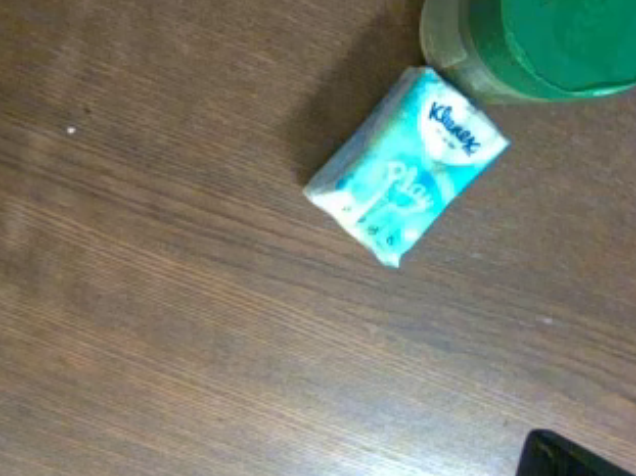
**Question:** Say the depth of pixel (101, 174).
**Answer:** Approximately 29.9 cm

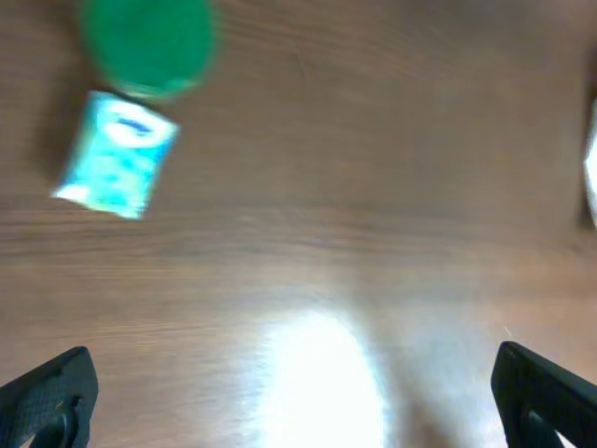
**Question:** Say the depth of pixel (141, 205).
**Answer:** Approximately 30.3 cm

